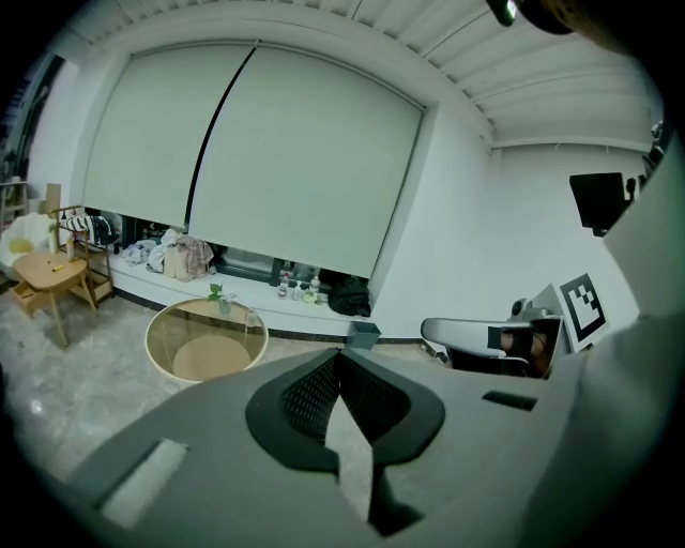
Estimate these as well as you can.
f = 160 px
<question>Compare the depth of the container @ x=252, y=316 and point x=261, y=313. Which is farther?</question>
<answer>point x=261, y=313</answer>
<question>Depth estimate for point x=366, y=264, please. No need to be exact.</question>
<answer>approx. 1.6 m</answer>
<question>Determine whether point x=477, y=338 or point x=455, y=228 is closer to the camera.</question>
<answer>point x=477, y=338</answer>
<question>How far is point x=362, y=246 from me, looking through this camera? No need to be exact.</question>
<answer>approx. 1.5 m</answer>
<question>What's the straight distance from the container @ x=252, y=316 over to point x=401, y=194? No need to be exact.</question>
<answer>approx. 1.6 m</answer>
